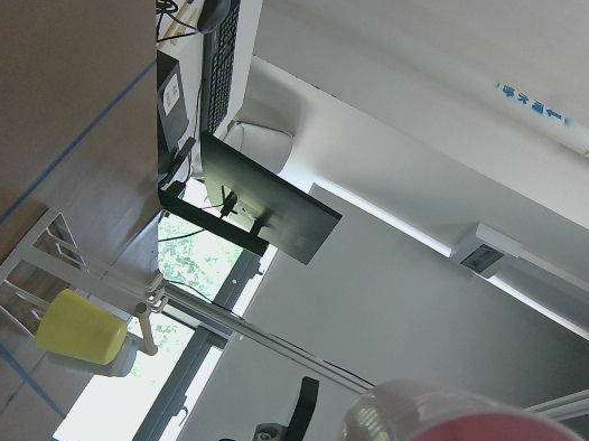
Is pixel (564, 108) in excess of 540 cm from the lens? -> No.
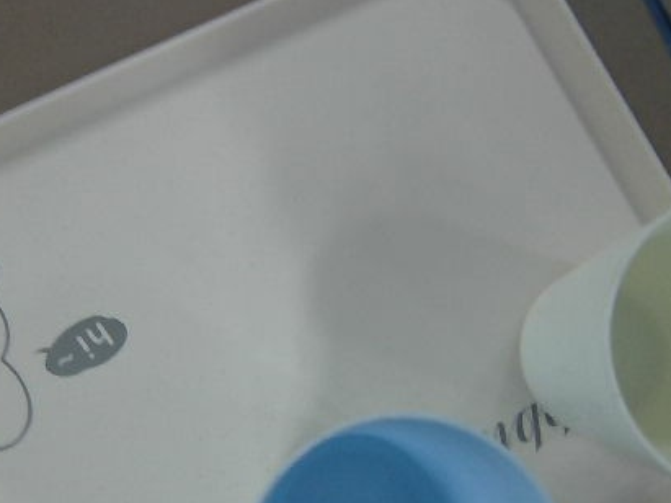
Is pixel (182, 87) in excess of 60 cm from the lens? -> No.
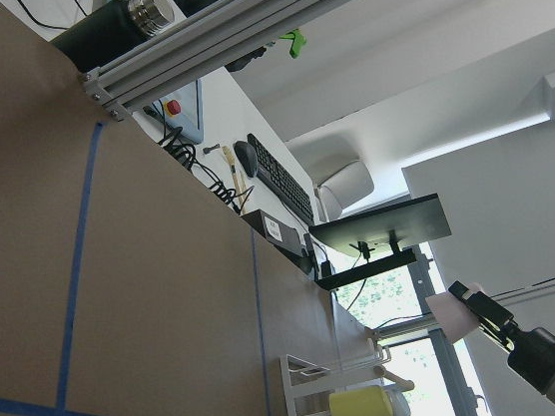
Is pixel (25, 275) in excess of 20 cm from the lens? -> Yes.
